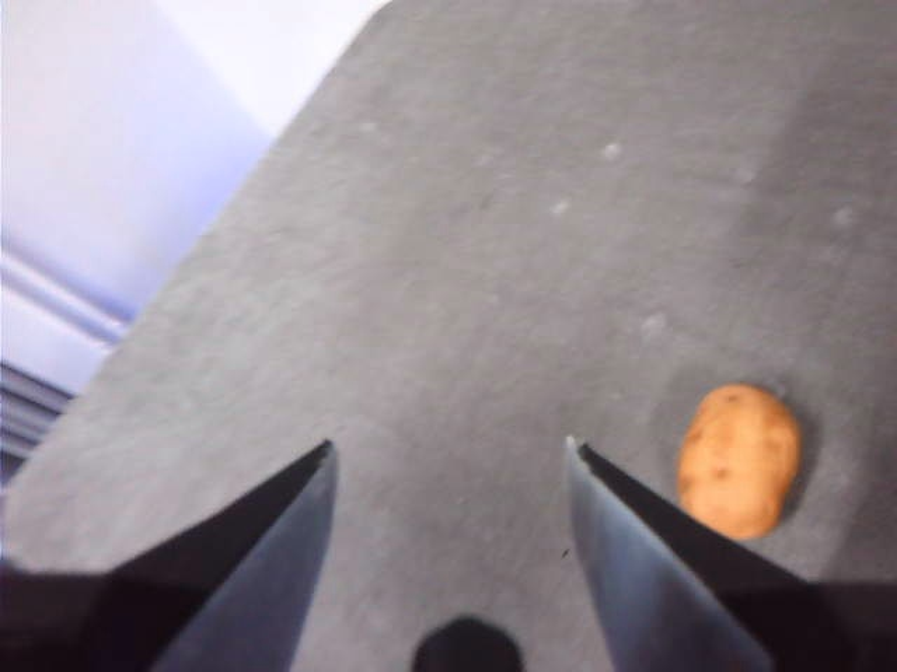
> Is the potato located on the left relative to the gripper in this image?
Options: No | Yes
No
> How far is the potato from where the picture was taken?
Options: 2494 millimeters | 1296 millimeters | 350 millimeters | 674 millimeters
350 millimeters
